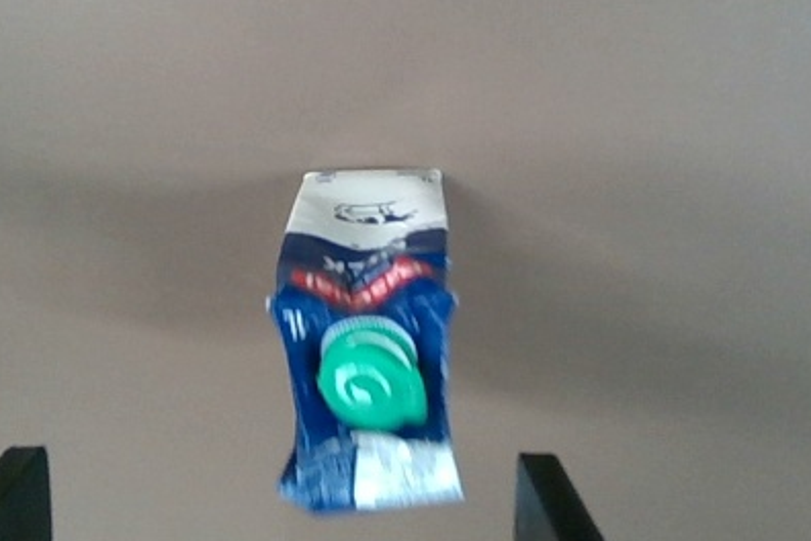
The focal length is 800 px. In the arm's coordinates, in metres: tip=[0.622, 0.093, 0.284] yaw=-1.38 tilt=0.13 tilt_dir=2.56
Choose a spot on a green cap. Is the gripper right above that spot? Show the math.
Green cap: pixel (371, 386)
Where the gripper would land: (339, 281)
Error right in the picture ~ 0.013 m
Error up in the picture ~ -0.022 m
Picture right, in the arm's axes = (cos(yaw), sin(yaw)) = (cos(-1.38), sin(-1.38)) = (0.190, -0.982)
Picture up, in the arm's axes = (-sin(yaw), cos(yaw)) = (0.982, 0.190)
Move = error right * picture right + error up * picture up = 0.013 * (0.190, -0.982) + (-0.022) * (0.982, 0.190) = (-0.019, -0.017) m
Target = tip + move = (0.622, 0.093) + (-0.019, -0.017) = (0.603, 0.076) m
Length of the move = sqrt((-0.019)**2 + (-0.017)**2) = 0.025 m
Lined up (within 0.02 m)? 0.025 >= 0.02, so no
